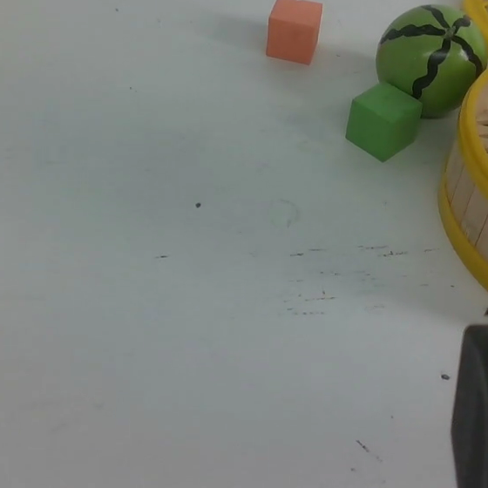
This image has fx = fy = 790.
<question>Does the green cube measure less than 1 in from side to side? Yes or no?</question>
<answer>No</answer>
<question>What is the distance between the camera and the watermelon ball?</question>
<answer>It's roughly 20.6 in from the lens.</answer>
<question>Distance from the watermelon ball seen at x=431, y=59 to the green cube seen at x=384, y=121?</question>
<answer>Roughly 2.2 in in a straight line.</answer>
